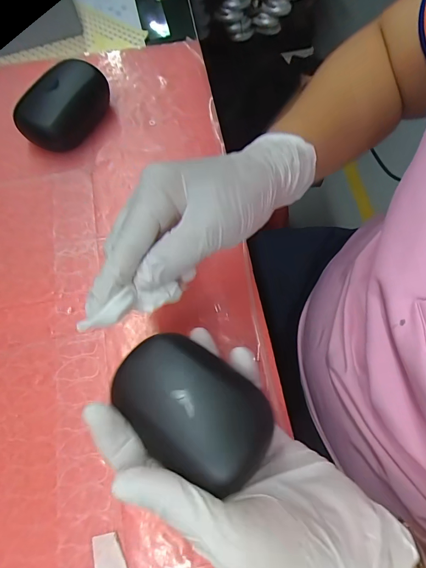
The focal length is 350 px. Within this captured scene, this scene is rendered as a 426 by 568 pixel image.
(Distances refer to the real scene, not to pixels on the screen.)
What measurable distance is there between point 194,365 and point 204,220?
0.248 feet

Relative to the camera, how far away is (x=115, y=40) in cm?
38.3

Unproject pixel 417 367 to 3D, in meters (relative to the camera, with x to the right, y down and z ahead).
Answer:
(0.112, 0.046, 0.191)

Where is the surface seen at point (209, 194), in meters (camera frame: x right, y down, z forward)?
(-0.002, -0.046, 0.181)

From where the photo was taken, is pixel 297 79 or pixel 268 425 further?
pixel 297 79

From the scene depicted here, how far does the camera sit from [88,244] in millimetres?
282

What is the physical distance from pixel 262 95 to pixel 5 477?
667 mm

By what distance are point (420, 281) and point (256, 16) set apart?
4.168ft

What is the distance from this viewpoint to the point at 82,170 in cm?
30.9

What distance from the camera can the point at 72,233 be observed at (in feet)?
0.936

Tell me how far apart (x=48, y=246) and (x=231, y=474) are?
22.2cm

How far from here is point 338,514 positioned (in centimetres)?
16.1

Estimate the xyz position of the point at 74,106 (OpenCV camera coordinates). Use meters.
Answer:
(-0.119, -0.153, 0.301)

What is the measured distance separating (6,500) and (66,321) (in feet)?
0.383

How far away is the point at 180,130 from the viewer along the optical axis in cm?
32.5

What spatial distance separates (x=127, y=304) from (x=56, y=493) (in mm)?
140

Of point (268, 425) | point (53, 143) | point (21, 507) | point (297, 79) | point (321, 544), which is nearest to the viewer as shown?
point (321, 544)

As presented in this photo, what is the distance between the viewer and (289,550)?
141mm

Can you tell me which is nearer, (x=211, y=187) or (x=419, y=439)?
(x=211, y=187)

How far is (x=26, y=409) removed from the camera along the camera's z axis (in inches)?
9.33

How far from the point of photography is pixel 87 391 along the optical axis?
241mm

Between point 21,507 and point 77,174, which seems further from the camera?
point 77,174

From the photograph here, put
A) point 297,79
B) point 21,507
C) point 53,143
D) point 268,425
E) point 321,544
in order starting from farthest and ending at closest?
point 297,79 > point 53,143 > point 21,507 > point 268,425 > point 321,544
